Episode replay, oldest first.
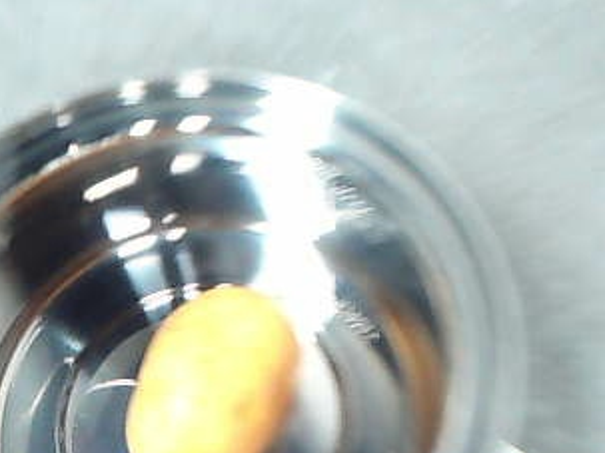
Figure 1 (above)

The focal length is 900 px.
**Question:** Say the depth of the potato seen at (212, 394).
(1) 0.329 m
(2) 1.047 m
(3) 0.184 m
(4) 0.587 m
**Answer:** 1

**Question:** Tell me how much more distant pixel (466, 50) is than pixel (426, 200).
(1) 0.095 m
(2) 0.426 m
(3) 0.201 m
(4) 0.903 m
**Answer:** 3

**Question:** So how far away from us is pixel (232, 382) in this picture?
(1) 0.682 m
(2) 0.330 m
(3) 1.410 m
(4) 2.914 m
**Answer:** 2

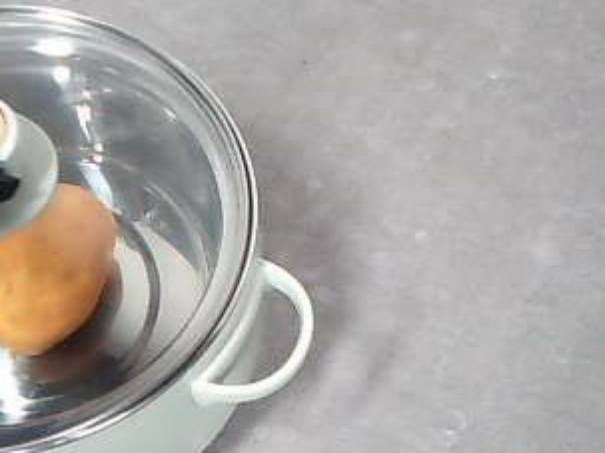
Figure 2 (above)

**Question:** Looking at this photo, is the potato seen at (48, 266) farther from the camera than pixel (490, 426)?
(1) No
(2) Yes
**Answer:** 1

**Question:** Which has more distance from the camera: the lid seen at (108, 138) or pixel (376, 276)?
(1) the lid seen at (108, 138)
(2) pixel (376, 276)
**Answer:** 2

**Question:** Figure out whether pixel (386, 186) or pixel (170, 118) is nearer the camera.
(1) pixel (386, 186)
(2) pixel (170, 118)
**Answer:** 2

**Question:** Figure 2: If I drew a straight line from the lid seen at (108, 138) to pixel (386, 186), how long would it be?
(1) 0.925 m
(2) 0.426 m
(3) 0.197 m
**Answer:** 3

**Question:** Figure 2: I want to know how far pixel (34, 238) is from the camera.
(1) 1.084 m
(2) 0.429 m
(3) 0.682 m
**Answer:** 2

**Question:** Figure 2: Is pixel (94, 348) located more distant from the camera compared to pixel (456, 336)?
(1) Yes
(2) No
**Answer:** 2

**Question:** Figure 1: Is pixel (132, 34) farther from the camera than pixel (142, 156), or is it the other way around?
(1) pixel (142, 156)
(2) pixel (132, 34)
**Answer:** 2

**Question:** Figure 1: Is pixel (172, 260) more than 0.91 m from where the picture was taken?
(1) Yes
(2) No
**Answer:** 2

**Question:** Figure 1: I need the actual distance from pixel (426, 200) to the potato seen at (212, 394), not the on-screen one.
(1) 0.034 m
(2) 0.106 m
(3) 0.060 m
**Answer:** 2

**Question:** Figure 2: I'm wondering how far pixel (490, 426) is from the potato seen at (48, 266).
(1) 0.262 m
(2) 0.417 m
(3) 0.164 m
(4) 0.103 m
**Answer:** 1

